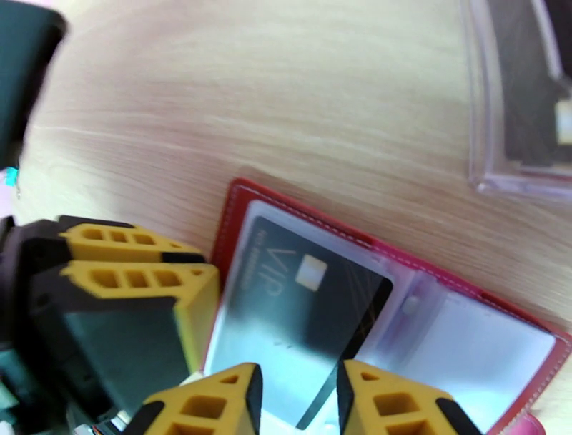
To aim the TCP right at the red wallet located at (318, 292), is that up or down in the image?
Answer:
That's a move up.
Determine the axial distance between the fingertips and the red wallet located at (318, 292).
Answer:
About 2.2 centimetres along the axis.
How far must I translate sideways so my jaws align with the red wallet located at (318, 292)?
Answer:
Roughly 0.5 centimetres right.
